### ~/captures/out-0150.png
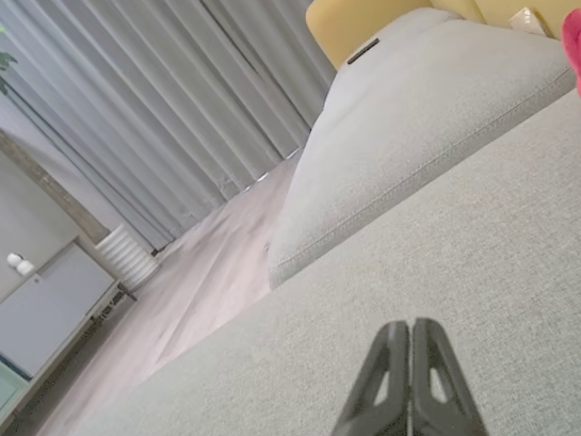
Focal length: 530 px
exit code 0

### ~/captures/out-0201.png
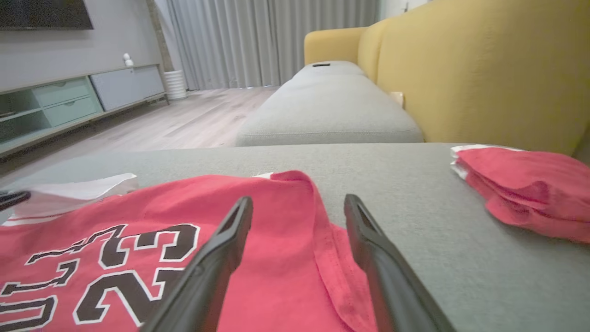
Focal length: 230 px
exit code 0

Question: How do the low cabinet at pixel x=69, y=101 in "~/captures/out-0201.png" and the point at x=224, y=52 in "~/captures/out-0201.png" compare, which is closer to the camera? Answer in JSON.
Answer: {"answer": "low cabinet at pixel x=69, y=101 in \"~/captures/out-0201.png\""}

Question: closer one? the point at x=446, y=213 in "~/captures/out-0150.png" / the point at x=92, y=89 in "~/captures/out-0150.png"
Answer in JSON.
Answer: {"answer": "point at x=446, y=213 in \"~/captures/out-0150.png\""}

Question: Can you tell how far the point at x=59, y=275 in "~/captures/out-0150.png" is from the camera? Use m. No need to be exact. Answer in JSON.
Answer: {"answer_m": 3.0}

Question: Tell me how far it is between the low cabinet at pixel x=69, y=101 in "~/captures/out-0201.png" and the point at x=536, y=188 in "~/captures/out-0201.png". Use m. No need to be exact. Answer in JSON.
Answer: {"answer_m": 2.6}

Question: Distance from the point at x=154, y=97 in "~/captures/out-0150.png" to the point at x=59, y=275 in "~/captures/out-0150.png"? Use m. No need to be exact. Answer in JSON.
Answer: {"answer_m": 1.6}

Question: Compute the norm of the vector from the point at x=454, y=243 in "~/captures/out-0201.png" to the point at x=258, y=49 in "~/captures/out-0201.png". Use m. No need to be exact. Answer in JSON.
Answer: {"answer_m": 3.9}

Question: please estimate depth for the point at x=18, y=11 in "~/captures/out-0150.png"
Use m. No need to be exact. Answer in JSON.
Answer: {"answer_m": 4.0}

